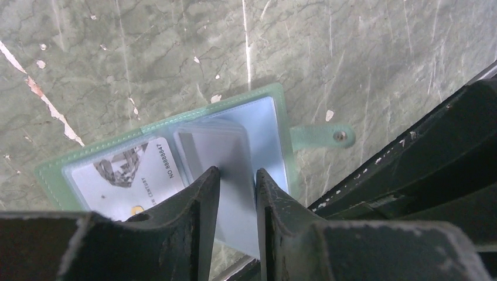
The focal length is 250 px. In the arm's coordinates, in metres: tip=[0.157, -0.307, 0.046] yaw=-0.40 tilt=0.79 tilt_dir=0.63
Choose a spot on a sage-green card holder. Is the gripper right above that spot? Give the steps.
Sage-green card holder: pixel (87, 157)
Going straight down, the gripper lands at: (237, 171)
Offset right in the image ≈ -0.079 m
Offset up in the image ≈ 0.007 m
Image right, in the arm's axes = (cos(yaw), sin(yaw)) = (cos(-0.40), sin(-0.40)) = (0.921, -0.389)
Image up, in the arm's axes = (-sin(yaw), cos(yaw)) = (0.389, 0.921)
Move = offset right × image right + offset up × image up = -0.079 × (0.921, -0.389) + 0.007 × (0.389, 0.921) = (-0.070, 0.037) m
Goal = tip + move = (0.157, -0.307) + (-0.070, 0.037) = (0.087, -0.270) m
Distance to move = √((-0.070)² + 0.037²) = 0.079 m
Lined up (within 0.02 m)? 0.079 ≥ 0.02, so no
